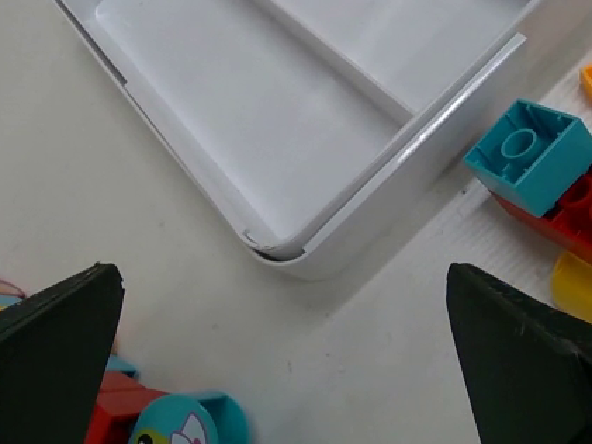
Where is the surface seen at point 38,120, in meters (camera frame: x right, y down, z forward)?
(-0.176, -0.070, 0.374)

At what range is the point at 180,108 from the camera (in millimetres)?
312

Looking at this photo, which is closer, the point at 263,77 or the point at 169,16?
the point at 263,77

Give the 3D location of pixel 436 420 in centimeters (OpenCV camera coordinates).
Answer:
(5.6, 7.9, 21.7)

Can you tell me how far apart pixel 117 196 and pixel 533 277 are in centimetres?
22.9

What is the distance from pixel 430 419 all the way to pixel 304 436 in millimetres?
56

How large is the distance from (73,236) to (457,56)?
0.238 meters

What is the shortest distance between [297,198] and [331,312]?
56mm

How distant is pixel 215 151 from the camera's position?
291mm

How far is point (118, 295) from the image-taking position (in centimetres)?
15.6

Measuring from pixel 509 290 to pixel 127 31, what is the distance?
0.311m

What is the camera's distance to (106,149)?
0.338 m

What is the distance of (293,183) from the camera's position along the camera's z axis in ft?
0.869

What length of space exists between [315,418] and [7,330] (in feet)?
0.543

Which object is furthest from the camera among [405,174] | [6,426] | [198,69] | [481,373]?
[198,69]

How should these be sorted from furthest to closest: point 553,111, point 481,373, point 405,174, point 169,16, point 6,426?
point 169,16, point 405,174, point 553,111, point 481,373, point 6,426

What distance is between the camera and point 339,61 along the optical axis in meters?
0.261

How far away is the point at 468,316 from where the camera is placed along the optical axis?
13.3 cm

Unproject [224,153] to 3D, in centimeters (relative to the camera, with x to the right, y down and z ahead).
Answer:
(-3.7, -3.6, 28.8)

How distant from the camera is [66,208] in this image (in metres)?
0.339

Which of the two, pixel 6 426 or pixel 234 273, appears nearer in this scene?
pixel 6 426

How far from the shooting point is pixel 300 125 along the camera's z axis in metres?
0.273

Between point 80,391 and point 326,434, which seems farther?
point 326,434
